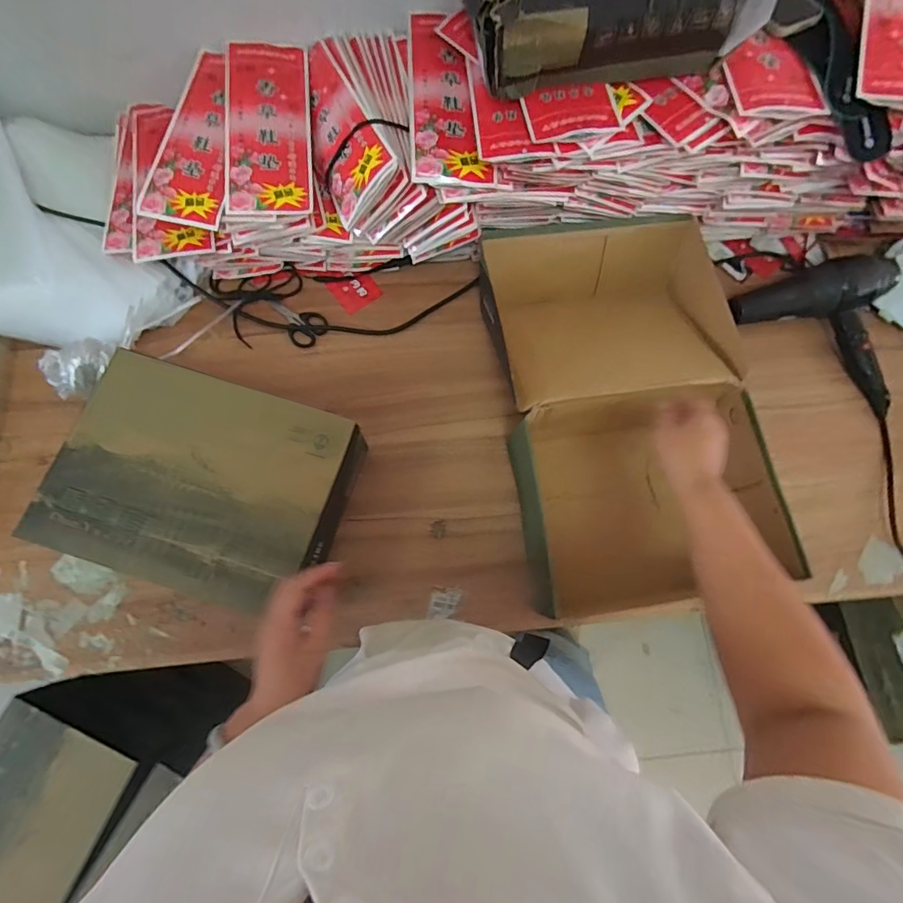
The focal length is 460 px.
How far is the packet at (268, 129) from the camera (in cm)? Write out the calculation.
Endpoints: (265, 43), (265, 216)
True span ≈ 25.4 cm
Span in pixels = 216 − 43 = 173 px
Depth = focal length × true span / span in pixels = 460 × 25.4 / 173 = 67.5 cm
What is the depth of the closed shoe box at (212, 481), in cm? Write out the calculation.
Endpoints: (61, 446), (336, 535)
True span ≈ 38.0 cm
Span in pixels = √((336 − 61)² + (535 − 446)²) = 289 px
Depth = focal length × true span / span in pixels = 460 × 38.0 / 289 = 60.5 cm
